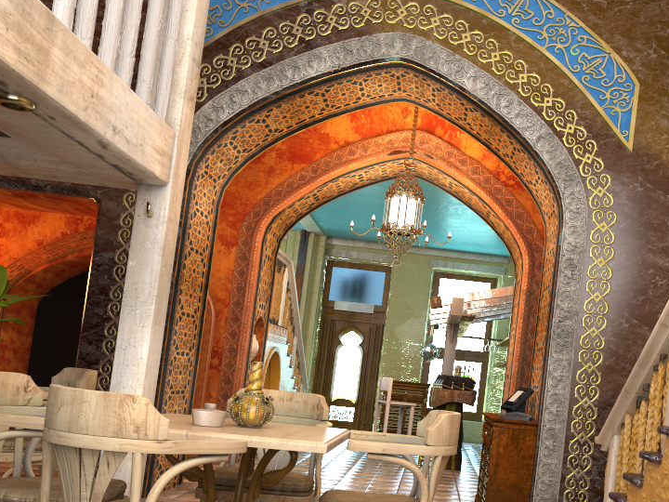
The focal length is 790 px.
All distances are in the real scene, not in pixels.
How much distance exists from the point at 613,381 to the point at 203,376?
5.73 meters

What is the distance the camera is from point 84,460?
3159mm

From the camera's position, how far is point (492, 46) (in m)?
7.90

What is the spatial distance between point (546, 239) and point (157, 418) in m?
6.19

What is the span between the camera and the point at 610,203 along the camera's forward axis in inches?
296

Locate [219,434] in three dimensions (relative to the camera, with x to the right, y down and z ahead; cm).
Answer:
(-50, 83, 367)

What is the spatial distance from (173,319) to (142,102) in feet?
10.3

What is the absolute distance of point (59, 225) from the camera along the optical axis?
11.5 m

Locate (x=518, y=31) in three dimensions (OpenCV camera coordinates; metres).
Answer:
(1.76, -2.16, 7.87)

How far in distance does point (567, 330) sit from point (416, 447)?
390cm

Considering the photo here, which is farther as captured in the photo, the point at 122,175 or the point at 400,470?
the point at 400,470

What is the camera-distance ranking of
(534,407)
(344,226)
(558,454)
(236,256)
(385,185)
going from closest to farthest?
(558,454), (534,407), (236,256), (385,185), (344,226)

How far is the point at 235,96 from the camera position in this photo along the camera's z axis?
8.01 meters

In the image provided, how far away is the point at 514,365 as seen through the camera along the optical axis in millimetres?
10418

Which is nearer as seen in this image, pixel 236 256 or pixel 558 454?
pixel 558 454

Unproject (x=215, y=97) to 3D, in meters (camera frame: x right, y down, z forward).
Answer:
(-1.10, -1.41, 8.04)

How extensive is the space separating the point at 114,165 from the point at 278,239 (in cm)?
675

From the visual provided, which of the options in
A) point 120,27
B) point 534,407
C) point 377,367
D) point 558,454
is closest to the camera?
point 120,27

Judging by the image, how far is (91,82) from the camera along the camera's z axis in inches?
180

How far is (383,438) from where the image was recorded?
4457 millimetres

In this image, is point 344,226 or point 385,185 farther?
point 344,226

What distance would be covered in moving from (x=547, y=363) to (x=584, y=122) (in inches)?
94.8

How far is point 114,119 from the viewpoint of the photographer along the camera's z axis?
4.88 metres
